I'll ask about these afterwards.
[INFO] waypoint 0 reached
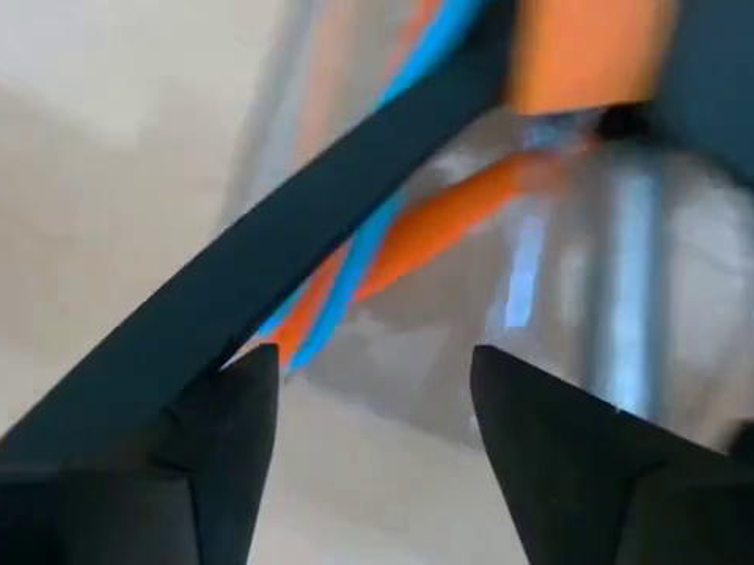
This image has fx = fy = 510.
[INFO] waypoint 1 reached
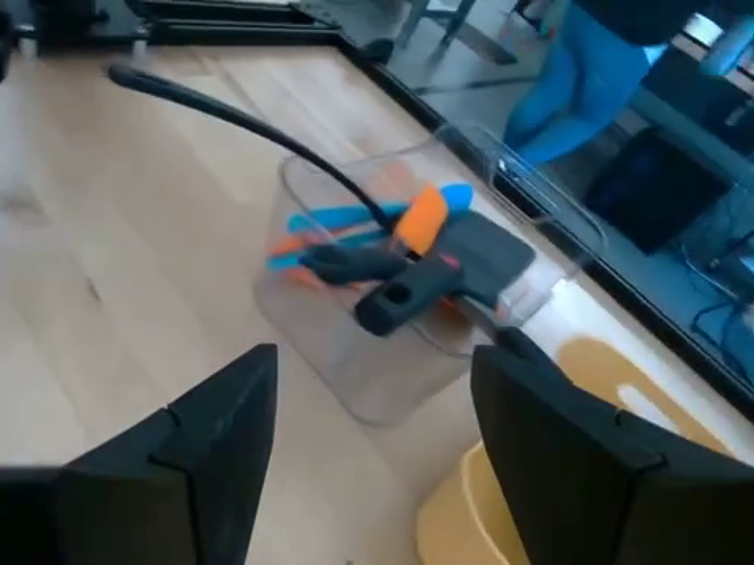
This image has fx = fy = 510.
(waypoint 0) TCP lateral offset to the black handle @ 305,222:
Left 1.5 centimeters
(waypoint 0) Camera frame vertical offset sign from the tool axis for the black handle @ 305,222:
Up
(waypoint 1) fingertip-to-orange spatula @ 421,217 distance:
31.5 centimeters
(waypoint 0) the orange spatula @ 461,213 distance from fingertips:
7.1 centimeters
